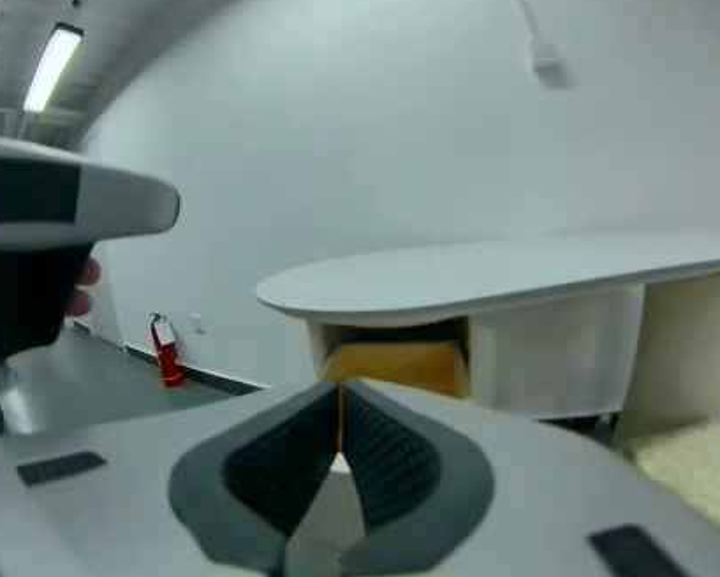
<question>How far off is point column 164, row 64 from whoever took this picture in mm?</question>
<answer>1048</answer>
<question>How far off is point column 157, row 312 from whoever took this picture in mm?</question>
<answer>1496</answer>
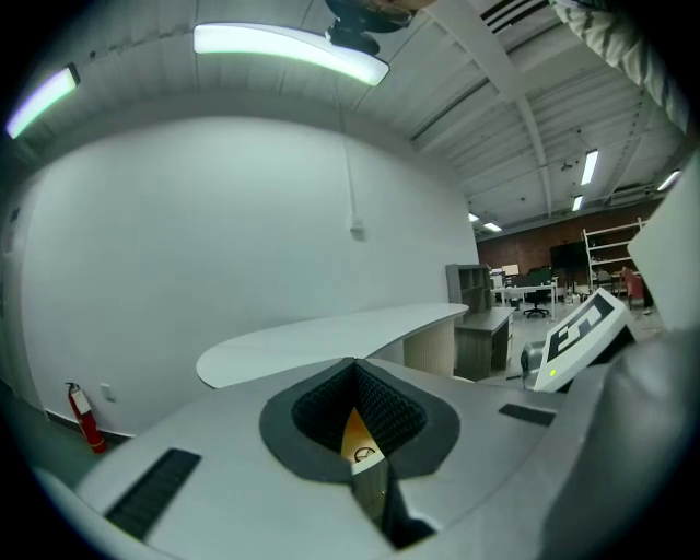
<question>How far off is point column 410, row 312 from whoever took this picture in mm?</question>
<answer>829</answer>
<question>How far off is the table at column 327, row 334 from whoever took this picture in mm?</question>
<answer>565</answer>
